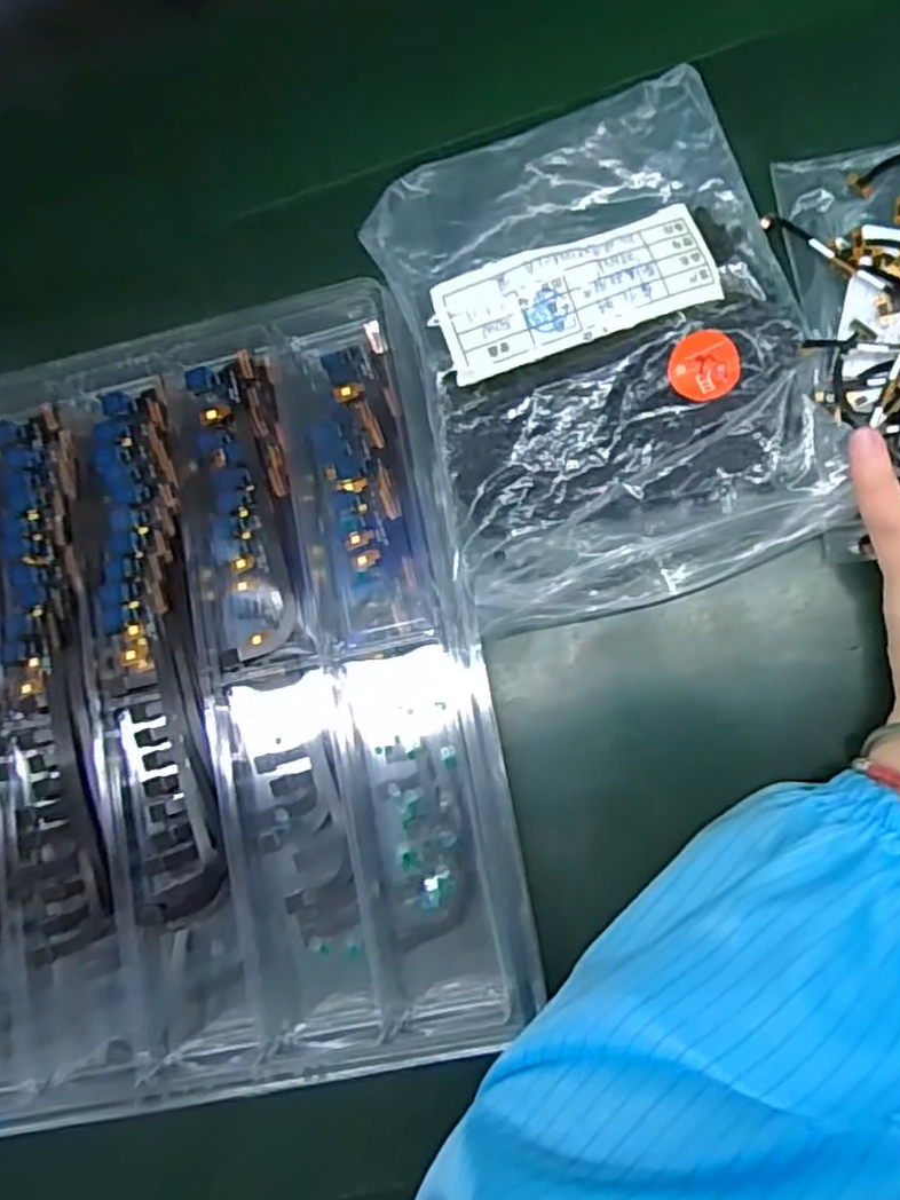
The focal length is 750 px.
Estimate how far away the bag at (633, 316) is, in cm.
26.3
